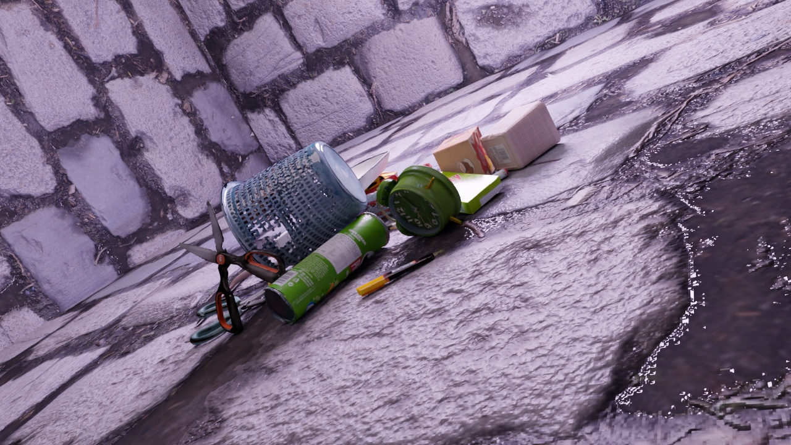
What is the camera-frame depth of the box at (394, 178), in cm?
118.6
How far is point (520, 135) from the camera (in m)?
1.025
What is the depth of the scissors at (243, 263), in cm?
94.4
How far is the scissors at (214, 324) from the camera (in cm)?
107.3
